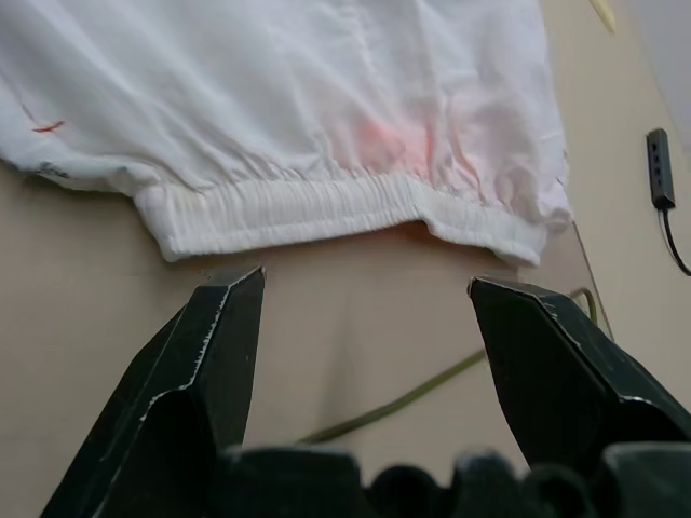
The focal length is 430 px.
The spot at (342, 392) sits 167 millimeters from the camera.
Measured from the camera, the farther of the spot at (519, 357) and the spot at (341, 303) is the spot at (341, 303).
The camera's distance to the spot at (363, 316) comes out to 186 millimeters.
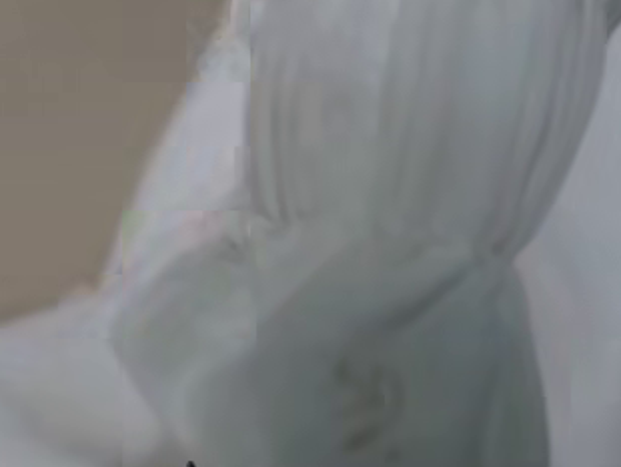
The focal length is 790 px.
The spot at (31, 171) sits 229 millimeters from the camera.
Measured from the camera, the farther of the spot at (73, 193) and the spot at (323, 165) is the spot at (73, 193).
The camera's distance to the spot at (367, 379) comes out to 62 millimeters.
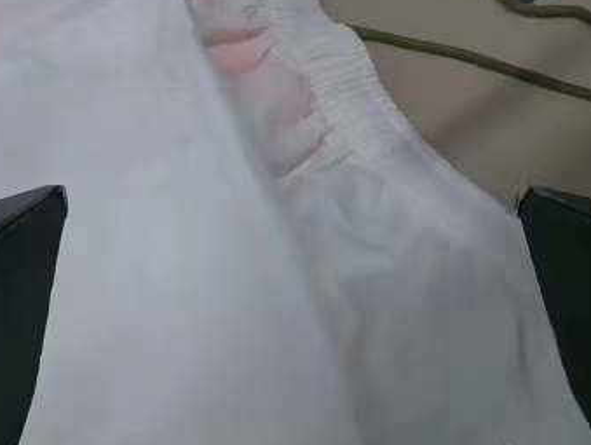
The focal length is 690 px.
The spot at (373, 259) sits 211 millimeters from the camera.
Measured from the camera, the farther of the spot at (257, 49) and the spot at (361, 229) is the spot at (257, 49).
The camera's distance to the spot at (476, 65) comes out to 275 millimeters.
